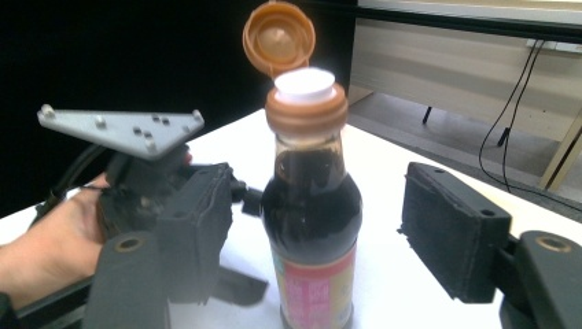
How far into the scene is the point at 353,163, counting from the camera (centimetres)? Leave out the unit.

47.0

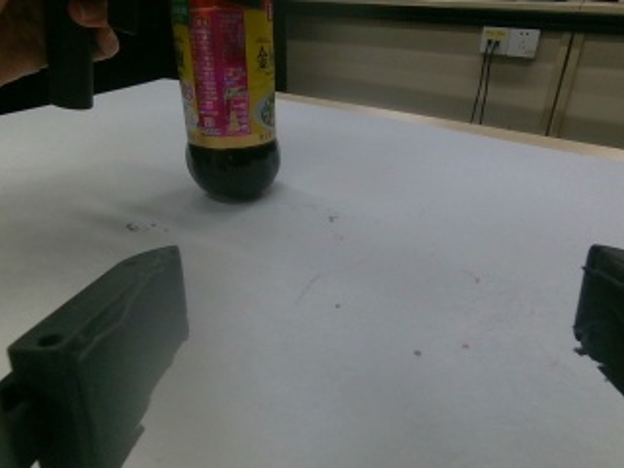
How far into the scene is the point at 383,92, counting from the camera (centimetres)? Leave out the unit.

156.7

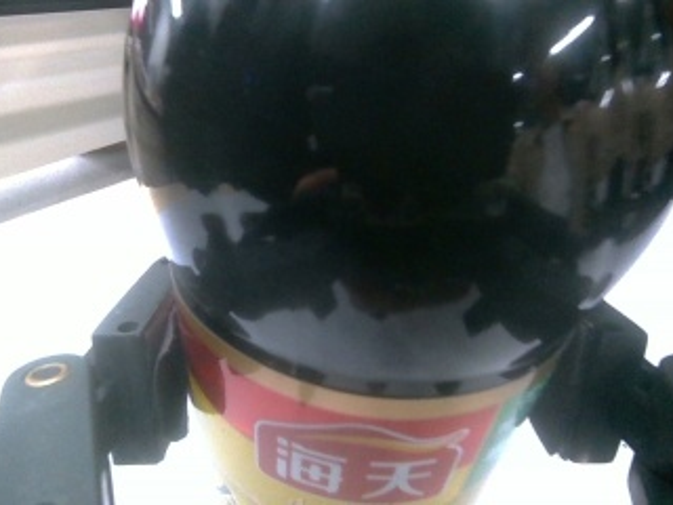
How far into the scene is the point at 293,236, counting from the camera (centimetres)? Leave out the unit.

5.2

